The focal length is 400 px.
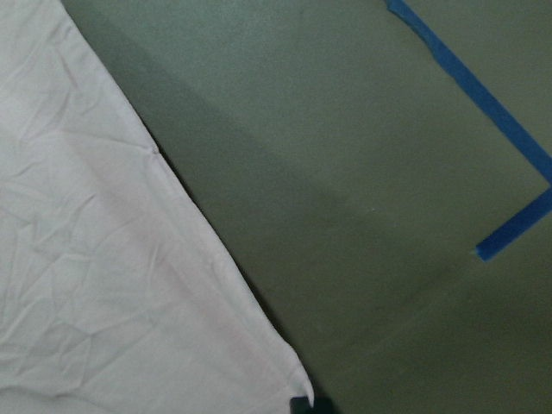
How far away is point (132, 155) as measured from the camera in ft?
0.829

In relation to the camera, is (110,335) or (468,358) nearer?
(468,358)

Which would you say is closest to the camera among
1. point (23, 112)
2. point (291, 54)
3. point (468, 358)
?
point (468, 358)

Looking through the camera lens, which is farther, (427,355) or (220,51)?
(220,51)

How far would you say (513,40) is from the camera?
226 mm

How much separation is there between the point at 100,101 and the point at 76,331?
147 millimetres

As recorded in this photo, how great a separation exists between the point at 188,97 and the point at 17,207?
134 mm

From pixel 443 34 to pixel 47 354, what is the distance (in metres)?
0.308

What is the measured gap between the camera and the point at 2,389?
25.0cm

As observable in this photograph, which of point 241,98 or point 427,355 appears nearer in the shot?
point 427,355

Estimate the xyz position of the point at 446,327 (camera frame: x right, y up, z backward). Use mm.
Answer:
(94, -67, -221)

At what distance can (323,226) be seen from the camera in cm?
23.3

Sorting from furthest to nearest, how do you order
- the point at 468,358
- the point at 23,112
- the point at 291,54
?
1. the point at 23,112
2. the point at 291,54
3. the point at 468,358

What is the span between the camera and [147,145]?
252 millimetres

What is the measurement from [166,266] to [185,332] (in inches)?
1.60

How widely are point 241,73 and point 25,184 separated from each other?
15.9 cm

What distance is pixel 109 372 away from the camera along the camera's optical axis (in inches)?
9.54

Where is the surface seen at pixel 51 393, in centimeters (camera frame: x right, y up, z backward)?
(-14.0, -11.6, -24.6)

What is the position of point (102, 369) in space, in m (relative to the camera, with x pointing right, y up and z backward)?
(-0.107, -0.100, -0.243)

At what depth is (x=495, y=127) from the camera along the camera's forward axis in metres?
0.225

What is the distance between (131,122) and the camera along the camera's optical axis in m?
0.255

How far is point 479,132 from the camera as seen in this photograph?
8.88 inches

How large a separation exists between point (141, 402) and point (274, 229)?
13.0 cm
